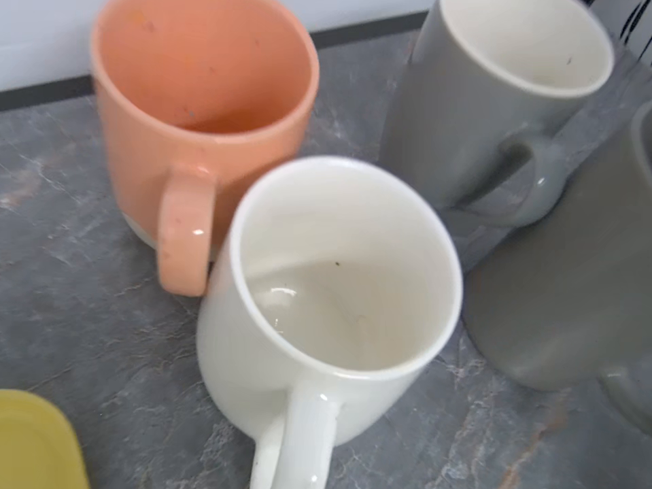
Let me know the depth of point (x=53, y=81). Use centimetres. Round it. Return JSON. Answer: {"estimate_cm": 30}
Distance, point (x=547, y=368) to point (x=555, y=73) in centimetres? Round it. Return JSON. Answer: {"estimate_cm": 13}
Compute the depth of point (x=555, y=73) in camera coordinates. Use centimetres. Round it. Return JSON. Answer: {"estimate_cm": 25}
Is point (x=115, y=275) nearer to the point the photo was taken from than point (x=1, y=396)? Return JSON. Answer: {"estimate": false}
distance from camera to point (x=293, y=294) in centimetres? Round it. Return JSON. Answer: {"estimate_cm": 23}
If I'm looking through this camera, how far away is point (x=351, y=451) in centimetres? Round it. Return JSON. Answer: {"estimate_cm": 21}
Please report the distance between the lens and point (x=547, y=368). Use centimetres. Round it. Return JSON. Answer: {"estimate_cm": 24}
